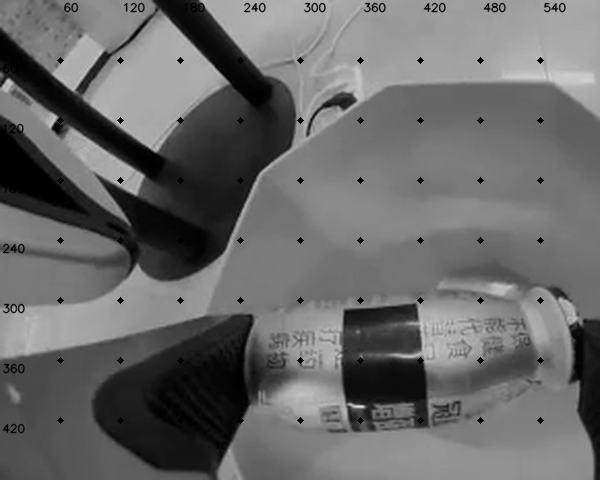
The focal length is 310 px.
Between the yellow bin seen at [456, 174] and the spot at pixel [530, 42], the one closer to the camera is the yellow bin seen at [456, 174].
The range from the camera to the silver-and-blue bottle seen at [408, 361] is 8 centimetres.
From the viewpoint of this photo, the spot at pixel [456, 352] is 8 centimetres away.
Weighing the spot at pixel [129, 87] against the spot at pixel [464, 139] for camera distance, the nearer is the spot at pixel [464, 139].
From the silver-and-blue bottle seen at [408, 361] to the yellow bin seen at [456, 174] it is 16 centimetres.
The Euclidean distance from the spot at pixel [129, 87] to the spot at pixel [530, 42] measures 196 centimetres.
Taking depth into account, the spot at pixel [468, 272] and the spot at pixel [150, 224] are 54 centimetres apart.
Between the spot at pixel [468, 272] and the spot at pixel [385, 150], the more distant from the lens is the spot at pixel [468, 272].
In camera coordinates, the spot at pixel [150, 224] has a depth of 60 centimetres.
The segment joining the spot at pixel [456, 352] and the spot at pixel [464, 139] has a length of 14 centimetres.
